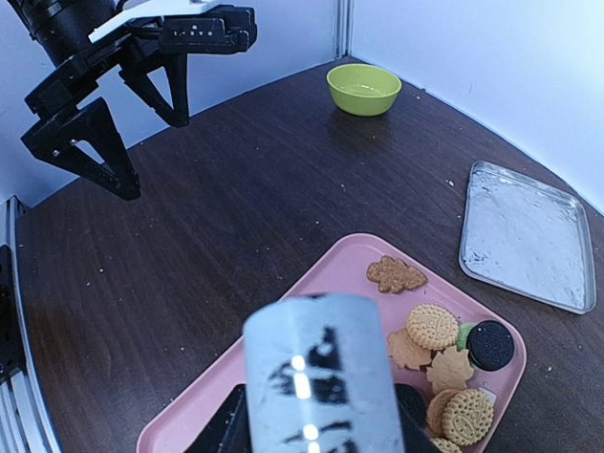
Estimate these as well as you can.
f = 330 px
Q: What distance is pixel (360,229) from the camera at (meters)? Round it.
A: That's 0.34 m.
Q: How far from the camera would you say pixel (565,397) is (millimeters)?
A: Close to 211 mm.
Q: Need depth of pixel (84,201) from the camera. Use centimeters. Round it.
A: I'd say 38 cm.
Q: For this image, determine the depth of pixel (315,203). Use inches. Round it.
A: Roughly 14 in from the viewpoint.
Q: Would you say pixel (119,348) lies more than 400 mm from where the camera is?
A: no
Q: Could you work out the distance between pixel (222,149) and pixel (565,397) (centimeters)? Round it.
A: Somewhere around 50 cm.
